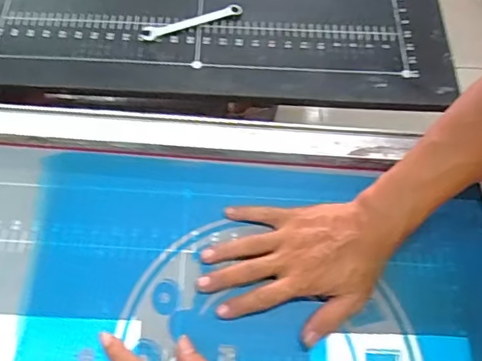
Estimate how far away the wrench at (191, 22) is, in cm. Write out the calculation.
Opposite edges: (138, 37), (243, 10)
Physical span parallel to the image plane ~ 13.5 cm
Apparent span = sqrt((243 - 138)**2 + (37 - 10)**2) = 108 px
Focal length ~ 500 px
Depth = focal length * physical span / apparent span = 500 * 13.5 / 108 = 62.5 cm
